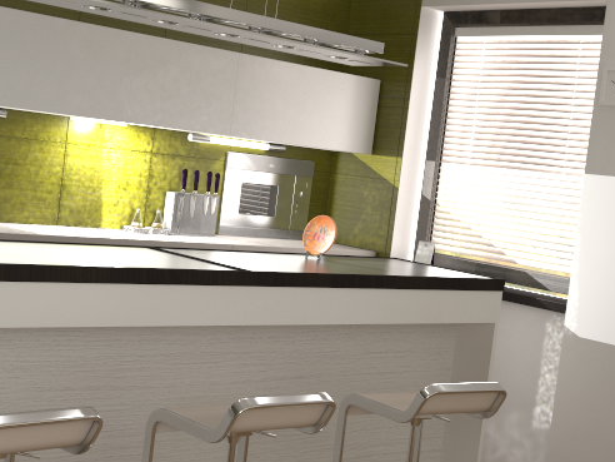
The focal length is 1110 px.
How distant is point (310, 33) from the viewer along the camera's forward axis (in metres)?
4.38

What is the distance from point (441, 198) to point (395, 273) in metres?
1.76

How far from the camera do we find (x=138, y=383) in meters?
3.94

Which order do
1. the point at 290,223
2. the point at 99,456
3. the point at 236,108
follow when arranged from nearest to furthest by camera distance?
the point at 99,456, the point at 236,108, the point at 290,223

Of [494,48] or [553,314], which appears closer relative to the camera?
[553,314]

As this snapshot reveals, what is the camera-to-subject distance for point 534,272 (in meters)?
5.80

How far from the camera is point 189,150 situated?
5.95 metres

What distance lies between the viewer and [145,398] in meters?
3.97

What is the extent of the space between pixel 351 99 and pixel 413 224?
0.80m

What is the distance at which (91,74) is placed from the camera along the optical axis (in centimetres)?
510

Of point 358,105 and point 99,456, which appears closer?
point 99,456

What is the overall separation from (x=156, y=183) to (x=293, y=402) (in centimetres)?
278

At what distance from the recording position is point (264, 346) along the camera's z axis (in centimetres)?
432

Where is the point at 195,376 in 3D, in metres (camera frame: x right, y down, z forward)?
(-0.42, 0.54, 4.11)

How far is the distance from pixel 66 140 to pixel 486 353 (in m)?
2.26

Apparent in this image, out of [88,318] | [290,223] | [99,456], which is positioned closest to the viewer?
[88,318]

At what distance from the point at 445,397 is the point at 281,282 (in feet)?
2.36

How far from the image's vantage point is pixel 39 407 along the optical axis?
3.67m

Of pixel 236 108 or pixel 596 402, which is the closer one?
pixel 596 402

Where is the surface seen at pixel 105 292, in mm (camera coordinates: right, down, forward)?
(-652, 198, 3548)

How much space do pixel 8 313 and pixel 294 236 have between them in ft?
10.9

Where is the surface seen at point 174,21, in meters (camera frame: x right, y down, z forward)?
(-0.48, -0.75, 3.93)

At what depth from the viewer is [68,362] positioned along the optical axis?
3725 millimetres
